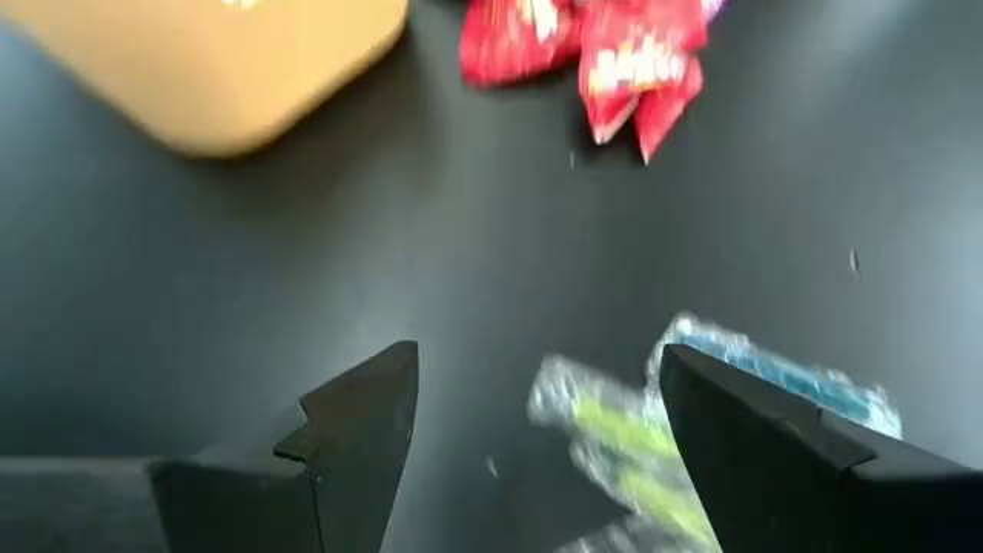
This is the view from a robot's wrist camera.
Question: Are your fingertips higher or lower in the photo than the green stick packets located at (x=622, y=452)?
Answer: Higher.

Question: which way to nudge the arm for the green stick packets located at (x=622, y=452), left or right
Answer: Right.

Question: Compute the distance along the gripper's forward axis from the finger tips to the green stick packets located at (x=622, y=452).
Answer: 0.073 metres.

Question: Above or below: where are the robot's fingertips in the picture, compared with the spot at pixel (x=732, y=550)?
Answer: Above.

